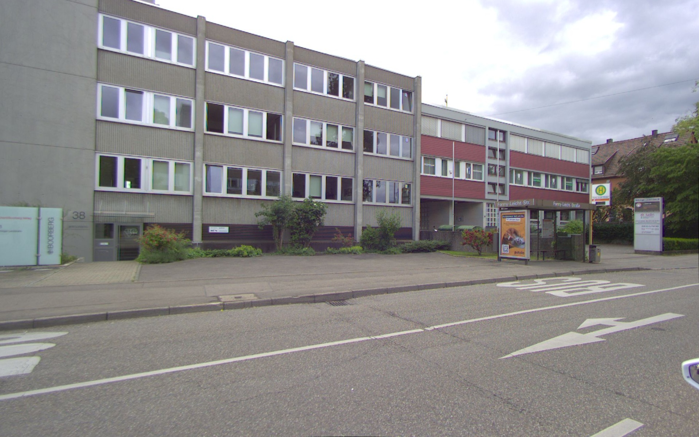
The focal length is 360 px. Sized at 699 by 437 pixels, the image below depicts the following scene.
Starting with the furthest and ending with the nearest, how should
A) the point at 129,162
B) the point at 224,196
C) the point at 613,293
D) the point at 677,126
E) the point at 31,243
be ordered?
the point at 677,126 > the point at 129,162 > the point at 224,196 > the point at 31,243 > the point at 613,293

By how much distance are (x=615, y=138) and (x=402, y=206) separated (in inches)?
1746

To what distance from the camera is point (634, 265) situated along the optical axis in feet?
48.4

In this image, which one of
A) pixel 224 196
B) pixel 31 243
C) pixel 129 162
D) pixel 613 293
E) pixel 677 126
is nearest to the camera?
pixel 613 293

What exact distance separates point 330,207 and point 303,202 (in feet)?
11.7

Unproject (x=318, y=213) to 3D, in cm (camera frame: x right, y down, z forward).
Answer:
(-188, -43, 2011)

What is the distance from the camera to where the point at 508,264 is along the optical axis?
13.5 m

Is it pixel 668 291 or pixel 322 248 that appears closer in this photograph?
pixel 668 291

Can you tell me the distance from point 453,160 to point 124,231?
2422cm

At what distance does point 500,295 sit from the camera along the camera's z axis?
8.44 metres

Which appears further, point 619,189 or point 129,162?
point 619,189

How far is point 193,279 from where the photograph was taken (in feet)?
30.1

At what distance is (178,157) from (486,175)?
80.0 feet

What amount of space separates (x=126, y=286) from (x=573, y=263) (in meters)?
15.4

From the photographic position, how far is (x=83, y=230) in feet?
54.3

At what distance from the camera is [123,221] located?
17493 mm

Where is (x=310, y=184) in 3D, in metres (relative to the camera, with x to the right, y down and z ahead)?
(-2.62, -2.22, 22.60)

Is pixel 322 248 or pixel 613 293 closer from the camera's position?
pixel 613 293

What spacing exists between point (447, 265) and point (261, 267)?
6.35 meters

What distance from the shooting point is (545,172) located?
117 ft

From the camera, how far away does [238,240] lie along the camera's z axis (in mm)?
19726

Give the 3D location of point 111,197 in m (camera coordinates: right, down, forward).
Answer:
(-11.59, -1.09, 17.24)

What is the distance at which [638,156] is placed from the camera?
33.8 m
